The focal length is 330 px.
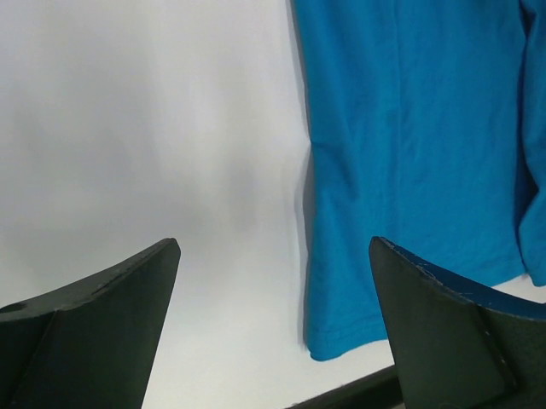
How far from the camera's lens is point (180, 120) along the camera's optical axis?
181 millimetres

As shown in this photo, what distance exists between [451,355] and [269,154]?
0.149m

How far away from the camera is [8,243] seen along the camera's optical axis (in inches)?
6.09

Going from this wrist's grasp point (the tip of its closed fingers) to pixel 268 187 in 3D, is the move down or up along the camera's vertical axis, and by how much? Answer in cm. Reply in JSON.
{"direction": "up", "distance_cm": 3.0}

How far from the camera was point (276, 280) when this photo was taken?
21.7 cm

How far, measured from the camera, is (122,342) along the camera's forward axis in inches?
3.80

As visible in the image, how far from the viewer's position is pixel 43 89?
0.505ft

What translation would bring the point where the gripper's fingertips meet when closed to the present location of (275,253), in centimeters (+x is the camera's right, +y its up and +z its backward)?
(0.2, -1.2, -6.6)

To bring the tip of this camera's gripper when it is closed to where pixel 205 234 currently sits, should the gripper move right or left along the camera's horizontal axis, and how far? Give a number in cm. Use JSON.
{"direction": "left", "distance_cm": 3.9}

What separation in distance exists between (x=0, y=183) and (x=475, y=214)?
32.9cm

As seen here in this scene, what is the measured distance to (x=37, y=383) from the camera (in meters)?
0.065

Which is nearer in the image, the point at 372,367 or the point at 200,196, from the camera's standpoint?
the point at 200,196

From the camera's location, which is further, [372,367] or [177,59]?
[372,367]

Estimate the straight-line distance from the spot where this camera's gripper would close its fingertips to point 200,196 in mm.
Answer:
63

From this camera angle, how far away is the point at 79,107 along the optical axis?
16.1 cm

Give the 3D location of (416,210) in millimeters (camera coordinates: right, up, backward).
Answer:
(109, -2, -257)

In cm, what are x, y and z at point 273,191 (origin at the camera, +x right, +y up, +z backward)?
(-0.2, 1.0, -20.9)

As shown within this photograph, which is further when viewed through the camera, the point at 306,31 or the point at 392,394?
the point at 392,394

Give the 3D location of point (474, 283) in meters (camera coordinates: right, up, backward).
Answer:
(0.056, -0.022, -0.093)

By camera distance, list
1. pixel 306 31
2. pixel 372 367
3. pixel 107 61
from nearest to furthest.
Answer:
pixel 107 61 → pixel 306 31 → pixel 372 367

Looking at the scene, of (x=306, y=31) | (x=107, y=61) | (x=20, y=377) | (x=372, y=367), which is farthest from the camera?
(x=372, y=367)

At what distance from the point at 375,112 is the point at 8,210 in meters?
0.214

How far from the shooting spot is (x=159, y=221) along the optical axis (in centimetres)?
18.3

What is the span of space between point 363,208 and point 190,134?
12.2 centimetres

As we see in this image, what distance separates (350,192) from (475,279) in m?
0.168

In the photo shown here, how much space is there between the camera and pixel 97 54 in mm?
161

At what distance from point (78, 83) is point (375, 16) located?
0.595ft
